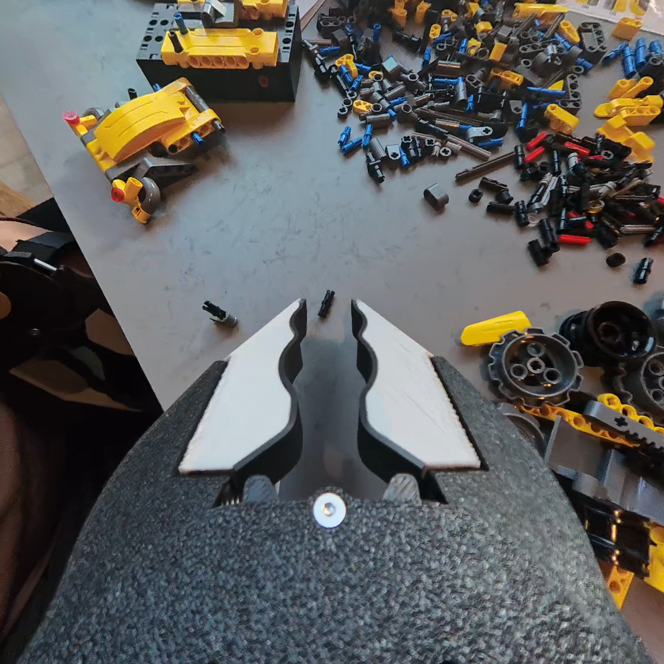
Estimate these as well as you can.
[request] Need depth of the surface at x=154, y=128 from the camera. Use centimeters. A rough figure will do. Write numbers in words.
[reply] seventeen centimetres
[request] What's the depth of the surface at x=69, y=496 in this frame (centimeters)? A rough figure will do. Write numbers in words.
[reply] twenty-three centimetres
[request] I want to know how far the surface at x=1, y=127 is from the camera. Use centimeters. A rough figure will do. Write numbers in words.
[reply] one hundred twelve centimetres
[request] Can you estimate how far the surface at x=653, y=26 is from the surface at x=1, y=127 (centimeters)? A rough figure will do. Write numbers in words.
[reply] one hundred ninety-two centimetres
